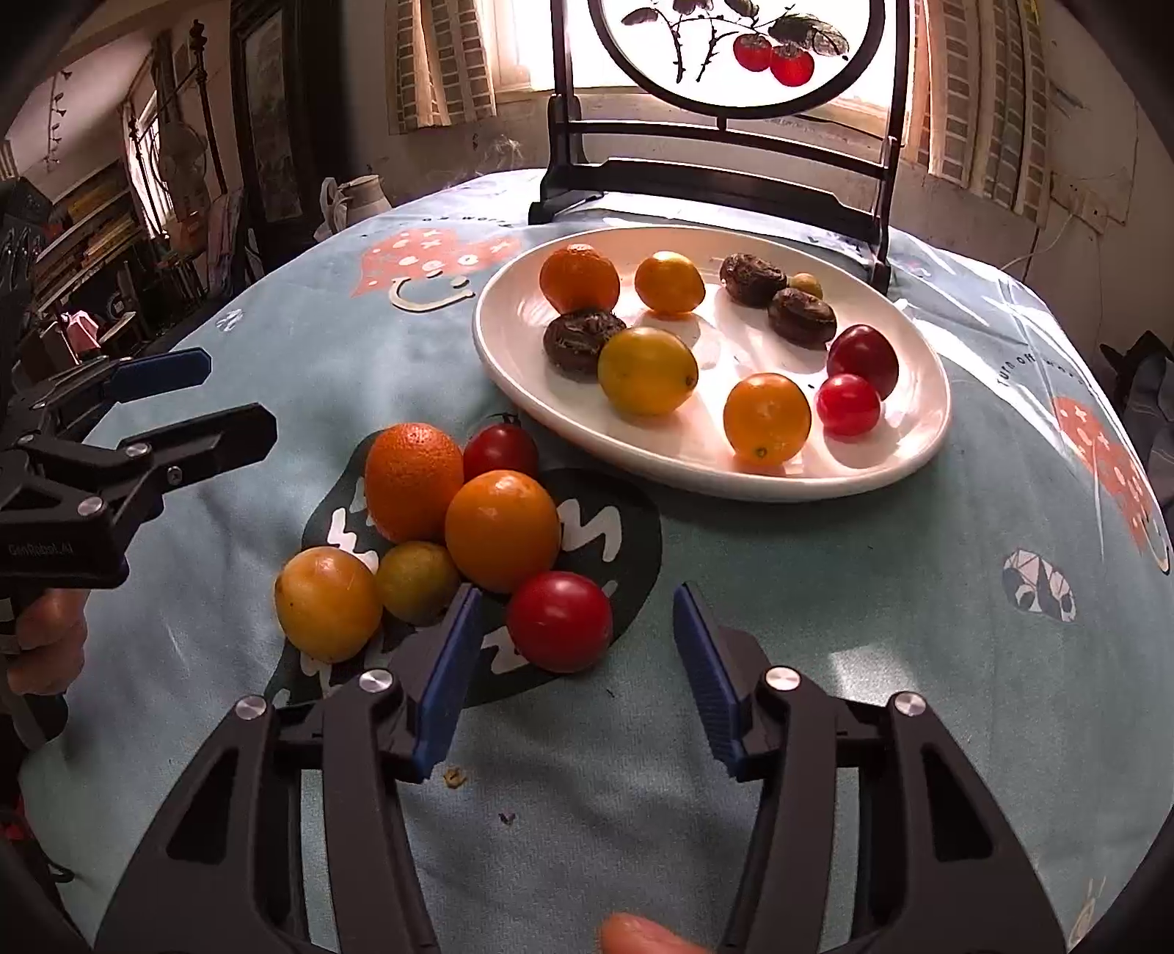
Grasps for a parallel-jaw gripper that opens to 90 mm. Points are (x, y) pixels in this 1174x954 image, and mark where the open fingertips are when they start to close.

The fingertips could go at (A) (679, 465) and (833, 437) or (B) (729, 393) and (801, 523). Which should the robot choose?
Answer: A

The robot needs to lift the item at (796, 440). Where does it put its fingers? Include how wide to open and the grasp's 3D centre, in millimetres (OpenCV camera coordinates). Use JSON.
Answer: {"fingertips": [[692, 444], [818, 438]], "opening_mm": 56, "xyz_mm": [71, -15, 171]}

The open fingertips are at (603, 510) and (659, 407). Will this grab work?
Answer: No

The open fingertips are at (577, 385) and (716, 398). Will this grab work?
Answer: Yes

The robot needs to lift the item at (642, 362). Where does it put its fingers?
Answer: [[588, 384], [707, 416]]

